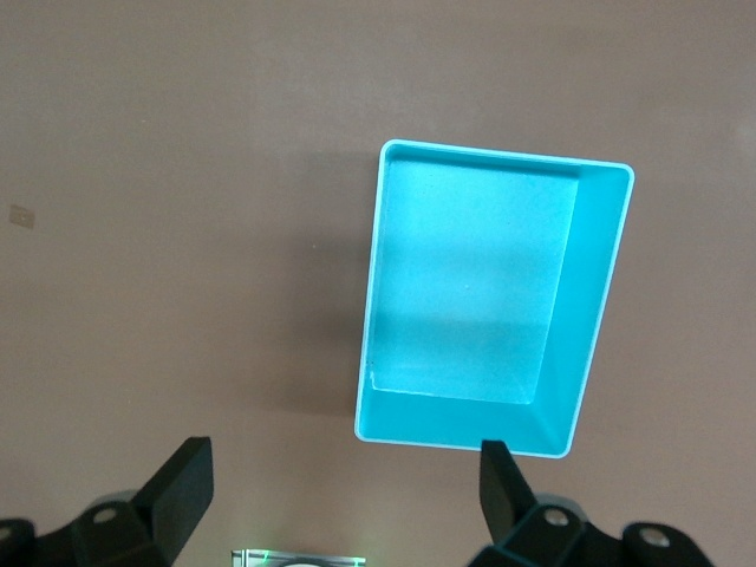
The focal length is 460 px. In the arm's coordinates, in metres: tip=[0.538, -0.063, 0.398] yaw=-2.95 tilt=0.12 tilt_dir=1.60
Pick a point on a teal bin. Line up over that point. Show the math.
Teal bin: pixel (494, 251)
Going straight down, the gripper lands at: (372, 276)
Gap right in the image ≈ 0.143 m
Gap up in the image ≈ 0.009 m
Image right, in the arm's axes = (cos(yaw), sin(yaw)) = (cos(-2.95), sin(-2.95)) = (-0.982, -0.190)
Image up, in the arm's axes = (-sin(yaw), cos(yaw)) = (0.190, -0.982)
Move = gap right × image right + gap up × image up = 0.143 × (-0.982, -0.190) + 0.009 × (0.190, -0.982) = (-0.139, -0.036) m
New position = tip + move = (0.538, -0.063) + (-0.139, -0.036) = (0.399, -0.099) m
Length of the move = √((-0.139)² + (-0.036)²) = 0.144 m
Already lined up (within 0.02 m)? 0.144 ≥ 0.02, so no
